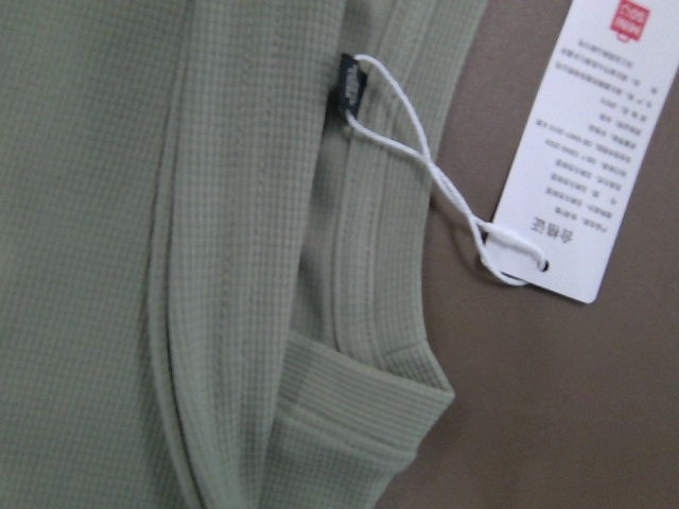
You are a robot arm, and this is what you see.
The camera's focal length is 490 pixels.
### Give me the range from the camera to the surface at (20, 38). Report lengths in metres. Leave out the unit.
0.126

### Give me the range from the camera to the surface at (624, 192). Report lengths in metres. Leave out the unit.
0.154

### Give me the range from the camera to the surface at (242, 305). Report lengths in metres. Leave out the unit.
0.134

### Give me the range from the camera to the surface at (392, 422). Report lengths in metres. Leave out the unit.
0.138

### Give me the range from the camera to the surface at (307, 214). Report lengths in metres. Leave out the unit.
0.139

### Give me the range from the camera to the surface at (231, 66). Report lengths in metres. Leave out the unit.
0.134

